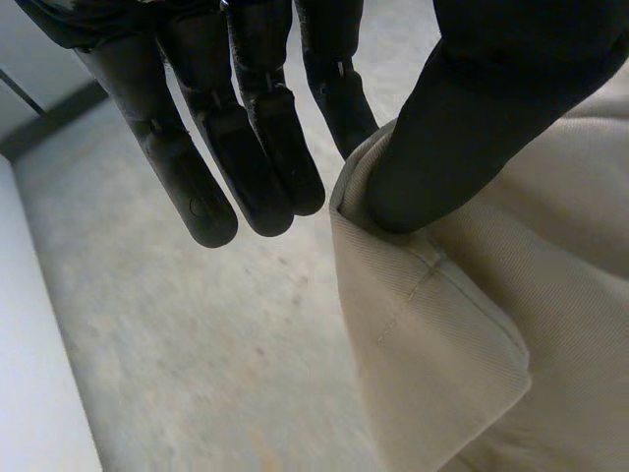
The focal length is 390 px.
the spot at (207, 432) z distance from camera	617 mm
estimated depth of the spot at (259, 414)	603 mm
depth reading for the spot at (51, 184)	1007 mm
